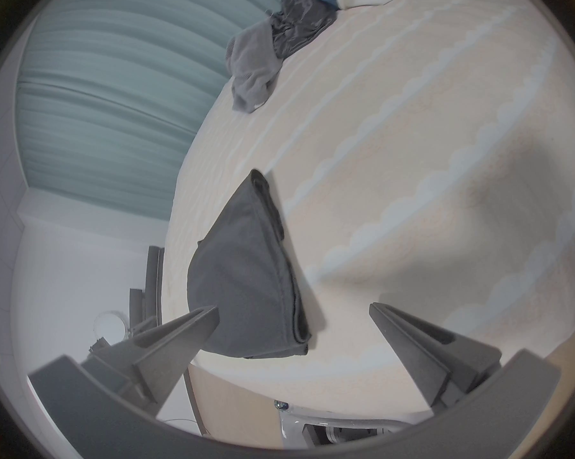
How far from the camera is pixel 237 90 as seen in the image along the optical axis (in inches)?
10.66

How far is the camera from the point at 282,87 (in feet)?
0.80

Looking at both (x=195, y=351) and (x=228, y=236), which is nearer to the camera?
(x=195, y=351)

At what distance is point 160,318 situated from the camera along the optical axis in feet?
5.44

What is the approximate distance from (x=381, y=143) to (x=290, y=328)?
0.537 ft

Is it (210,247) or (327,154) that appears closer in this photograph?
(327,154)

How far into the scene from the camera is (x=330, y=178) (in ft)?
0.47

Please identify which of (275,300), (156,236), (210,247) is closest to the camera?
(275,300)

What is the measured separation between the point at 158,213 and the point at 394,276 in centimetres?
282.5

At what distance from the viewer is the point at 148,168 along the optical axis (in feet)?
4.79

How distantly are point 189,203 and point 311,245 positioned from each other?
600 mm

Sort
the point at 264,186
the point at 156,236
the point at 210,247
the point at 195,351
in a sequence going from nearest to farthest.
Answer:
the point at 195,351
the point at 264,186
the point at 210,247
the point at 156,236

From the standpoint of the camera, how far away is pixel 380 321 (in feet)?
0.24

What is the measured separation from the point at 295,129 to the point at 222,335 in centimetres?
28.8

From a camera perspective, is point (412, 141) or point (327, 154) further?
point (327, 154)

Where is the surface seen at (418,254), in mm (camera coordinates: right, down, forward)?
(80, 15, 84)

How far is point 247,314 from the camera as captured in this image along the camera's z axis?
165mm

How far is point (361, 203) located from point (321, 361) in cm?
13.2

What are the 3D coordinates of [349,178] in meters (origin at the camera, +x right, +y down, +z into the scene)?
(0.051, -0.042, 0.129)

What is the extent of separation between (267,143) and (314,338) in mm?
252

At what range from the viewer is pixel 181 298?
1.541ft

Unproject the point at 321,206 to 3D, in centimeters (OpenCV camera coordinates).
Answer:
(3.0, -2.0, 14.5)

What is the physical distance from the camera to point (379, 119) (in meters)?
0.11
